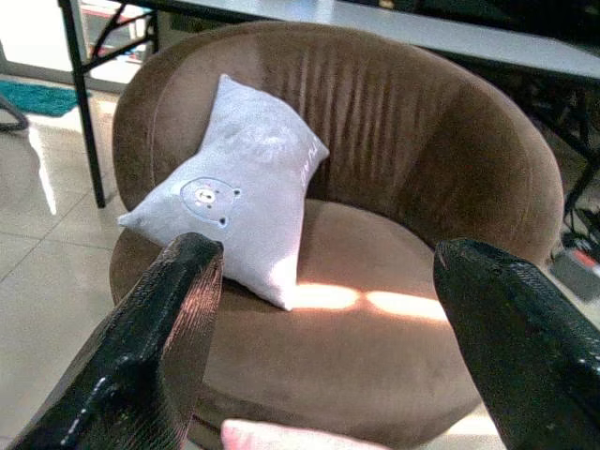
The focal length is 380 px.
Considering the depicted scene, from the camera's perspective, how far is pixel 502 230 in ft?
2.359

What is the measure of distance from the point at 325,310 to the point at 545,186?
1.530 feet

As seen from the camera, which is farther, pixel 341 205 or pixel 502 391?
pixel 341 205

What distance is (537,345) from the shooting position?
0.208ft

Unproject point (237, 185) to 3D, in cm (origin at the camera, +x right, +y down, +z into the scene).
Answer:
(-9.6, -5.7, 58.7)

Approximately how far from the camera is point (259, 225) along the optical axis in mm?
576

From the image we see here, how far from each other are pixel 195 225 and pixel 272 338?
0.206m

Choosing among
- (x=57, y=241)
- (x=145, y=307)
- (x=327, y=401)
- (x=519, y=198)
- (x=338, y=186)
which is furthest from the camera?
(x=57, y=241)

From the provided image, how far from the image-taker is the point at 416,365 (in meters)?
0.594

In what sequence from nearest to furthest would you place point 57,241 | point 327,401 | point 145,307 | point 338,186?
1. point 145,307
2. point 327,401
3. point 338,186
4. point 57,241

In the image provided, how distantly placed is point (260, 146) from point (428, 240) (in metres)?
0.457

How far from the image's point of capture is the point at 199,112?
2.433 feet

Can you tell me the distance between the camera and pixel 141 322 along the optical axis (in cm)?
6.3

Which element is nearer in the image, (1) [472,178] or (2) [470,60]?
(1) [472,178]

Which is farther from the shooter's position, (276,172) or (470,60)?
(470,60)

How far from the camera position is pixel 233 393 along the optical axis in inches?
21.73

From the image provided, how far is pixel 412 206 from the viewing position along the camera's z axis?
2.902ft

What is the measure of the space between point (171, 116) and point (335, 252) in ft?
1.321

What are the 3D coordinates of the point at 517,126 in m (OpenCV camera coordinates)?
(0.436, -0.194, 0.763)

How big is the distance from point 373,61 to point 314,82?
144 millimetres

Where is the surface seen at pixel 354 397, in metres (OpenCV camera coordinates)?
(0.080, 0.255, 0.555)

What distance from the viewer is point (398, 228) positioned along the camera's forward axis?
903 mm
